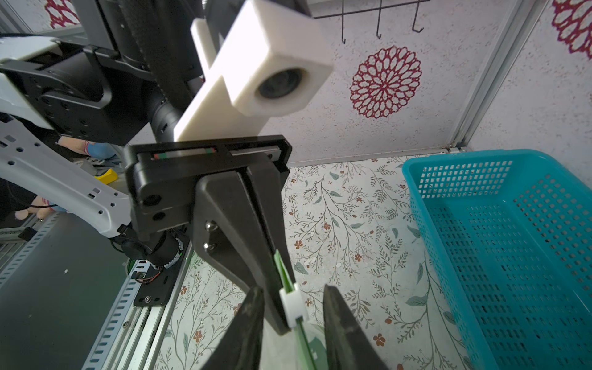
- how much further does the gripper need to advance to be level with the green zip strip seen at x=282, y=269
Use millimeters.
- 10 mm
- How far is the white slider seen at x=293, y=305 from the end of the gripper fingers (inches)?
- 0.1 in
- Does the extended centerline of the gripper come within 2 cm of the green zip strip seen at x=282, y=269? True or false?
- True
